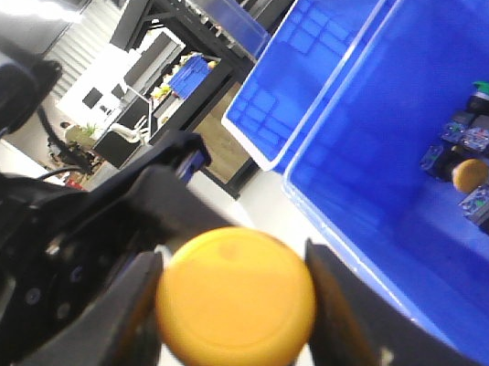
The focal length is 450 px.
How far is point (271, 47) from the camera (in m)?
0.946
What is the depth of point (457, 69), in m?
0.529
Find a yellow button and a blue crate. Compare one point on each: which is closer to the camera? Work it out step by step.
Yellow button: pixel (235, 303), depth ≈ 10.1 cm
Blue crate: pixel (333, 20), depth ≈ 93.7 cm
Compare the depths: 10.1 < 93.7
Closer to the camera: yellow button
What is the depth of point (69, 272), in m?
0.162
